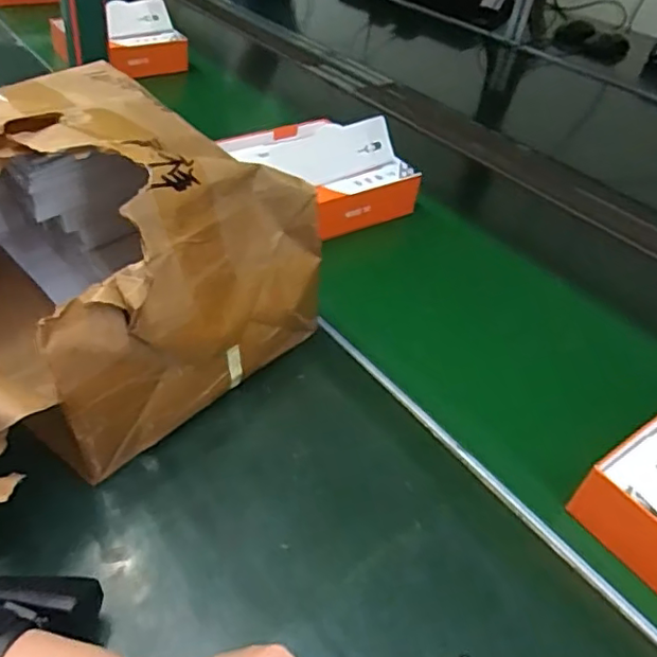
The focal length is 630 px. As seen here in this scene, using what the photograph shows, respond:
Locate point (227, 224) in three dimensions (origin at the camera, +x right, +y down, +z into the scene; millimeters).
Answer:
(-77, -79, 460)

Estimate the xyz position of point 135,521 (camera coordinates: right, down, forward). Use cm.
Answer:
(-14.0, 13.8, 45.1)

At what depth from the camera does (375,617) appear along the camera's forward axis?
16.24 inches

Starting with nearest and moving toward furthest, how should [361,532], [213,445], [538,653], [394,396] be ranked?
[538,653] → [361,532] → [213,445] → [394,396]

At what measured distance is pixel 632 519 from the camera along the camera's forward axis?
445mm

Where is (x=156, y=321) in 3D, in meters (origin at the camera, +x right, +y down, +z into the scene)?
(-0.121, -0.006, 0.429)

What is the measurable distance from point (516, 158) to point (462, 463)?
569 mm

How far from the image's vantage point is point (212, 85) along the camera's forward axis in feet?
3.65

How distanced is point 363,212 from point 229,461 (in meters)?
0.35

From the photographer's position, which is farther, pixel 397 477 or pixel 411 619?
pixel 397 477

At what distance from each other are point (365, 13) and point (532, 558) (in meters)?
1.66

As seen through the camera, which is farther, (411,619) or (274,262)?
(274,262)

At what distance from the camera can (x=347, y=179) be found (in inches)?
27.74

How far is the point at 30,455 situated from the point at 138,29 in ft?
2.60

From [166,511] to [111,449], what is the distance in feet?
0.20

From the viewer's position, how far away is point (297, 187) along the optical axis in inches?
19.02

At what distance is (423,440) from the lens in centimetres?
51.5

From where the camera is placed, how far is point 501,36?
133.2cm

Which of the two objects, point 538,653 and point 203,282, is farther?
point 203,282

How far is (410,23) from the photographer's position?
159.6 centimetres

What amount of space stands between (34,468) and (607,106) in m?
1.33

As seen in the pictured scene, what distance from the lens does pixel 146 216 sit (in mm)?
408

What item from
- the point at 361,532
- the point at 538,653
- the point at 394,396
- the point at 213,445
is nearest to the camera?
the point at 538,653
